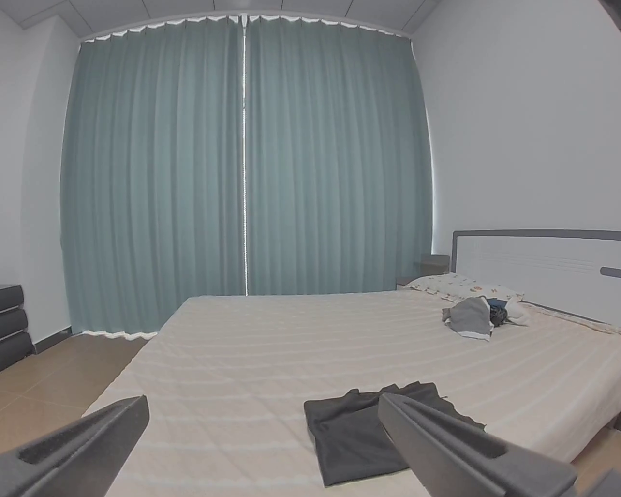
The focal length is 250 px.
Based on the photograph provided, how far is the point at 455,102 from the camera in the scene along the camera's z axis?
1.87 metres

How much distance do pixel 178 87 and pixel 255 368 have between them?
2224 millimetres

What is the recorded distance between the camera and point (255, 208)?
1915 millimetres

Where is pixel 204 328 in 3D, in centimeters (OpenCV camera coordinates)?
(-41.9, 31.9, 90.7)

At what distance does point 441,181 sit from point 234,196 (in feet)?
5.85

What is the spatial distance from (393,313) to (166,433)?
1.14 meters

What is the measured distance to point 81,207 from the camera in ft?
5.09

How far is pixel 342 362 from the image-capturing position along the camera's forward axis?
2.255 feet

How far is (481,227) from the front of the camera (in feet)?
5.67

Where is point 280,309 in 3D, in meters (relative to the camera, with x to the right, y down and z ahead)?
(-0.151, 0.316, 1.276)

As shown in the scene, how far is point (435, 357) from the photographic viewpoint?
720 mm

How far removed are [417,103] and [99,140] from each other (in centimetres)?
287.1

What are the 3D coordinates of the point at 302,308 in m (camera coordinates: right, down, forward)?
(-0.038, 0.316, 1.321)

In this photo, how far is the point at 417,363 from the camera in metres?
0.69

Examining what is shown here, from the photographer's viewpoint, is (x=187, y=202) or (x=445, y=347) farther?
(x=187, y=202)

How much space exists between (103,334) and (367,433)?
229.7 centimetres

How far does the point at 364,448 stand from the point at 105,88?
284.2 centimetres

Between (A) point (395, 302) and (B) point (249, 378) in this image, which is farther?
(A) point (395, 302)

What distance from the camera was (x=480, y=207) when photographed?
174.1 cm

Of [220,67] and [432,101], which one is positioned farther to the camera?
[432,101]

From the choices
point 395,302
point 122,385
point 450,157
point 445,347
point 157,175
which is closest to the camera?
point 122,385

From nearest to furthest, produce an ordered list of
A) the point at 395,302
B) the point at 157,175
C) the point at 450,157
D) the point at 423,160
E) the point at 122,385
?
the point at 122,385, the point at 395,302, the point at 157,175, the point at 450,157, the point at 423,160

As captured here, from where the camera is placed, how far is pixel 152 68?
65.47 inches
